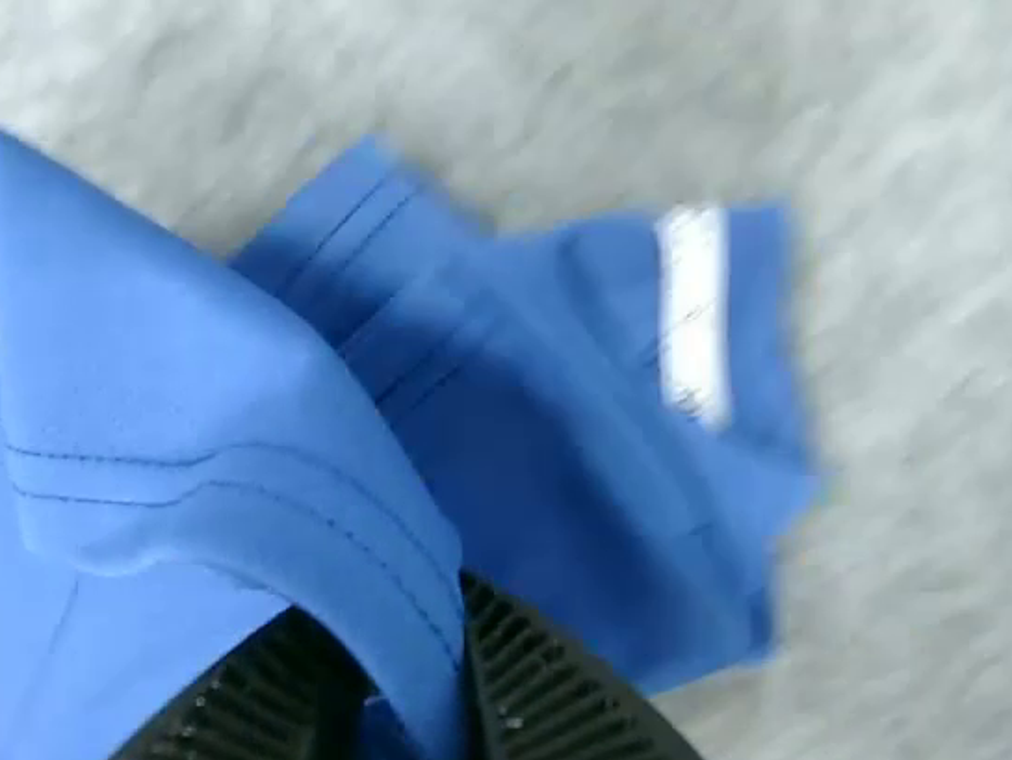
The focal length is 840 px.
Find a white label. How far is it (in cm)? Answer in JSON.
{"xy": [689, 316], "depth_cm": 17.4}
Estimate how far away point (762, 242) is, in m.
0.182
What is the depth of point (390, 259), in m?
0.168
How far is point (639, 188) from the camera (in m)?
0.185
